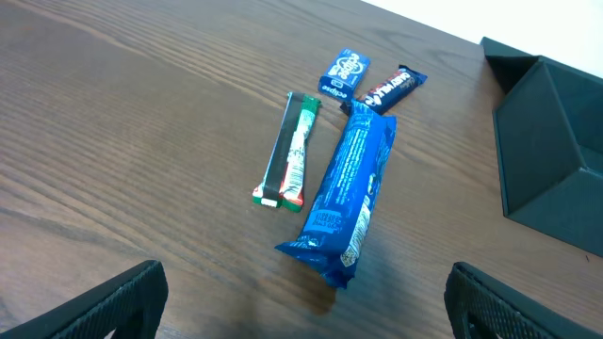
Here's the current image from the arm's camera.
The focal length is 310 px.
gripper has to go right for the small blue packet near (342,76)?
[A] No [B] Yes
[B]

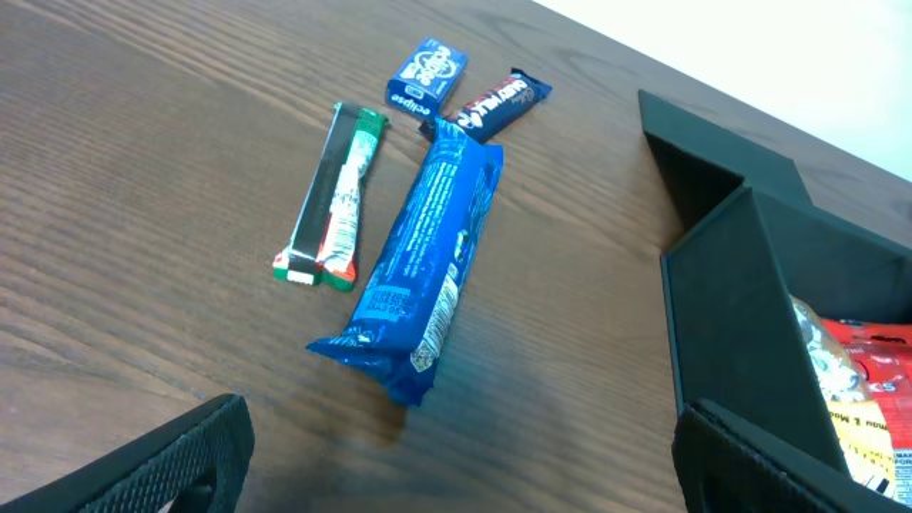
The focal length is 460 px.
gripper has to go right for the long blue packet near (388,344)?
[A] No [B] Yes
[A]

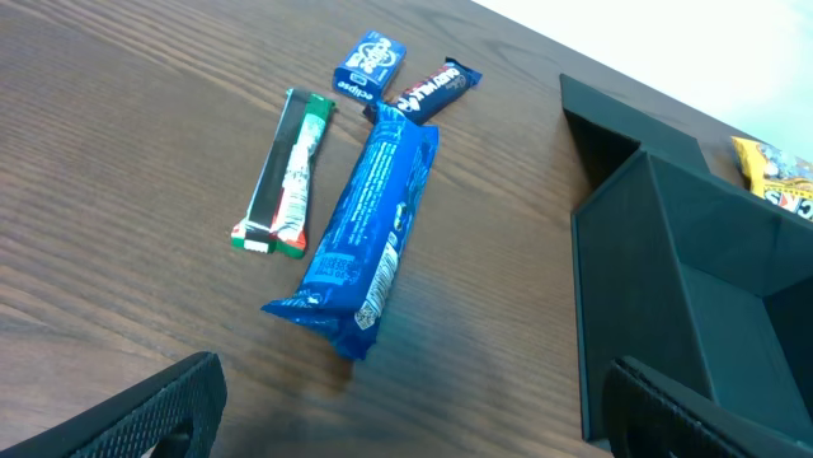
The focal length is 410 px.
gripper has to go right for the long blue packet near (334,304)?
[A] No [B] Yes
[A]

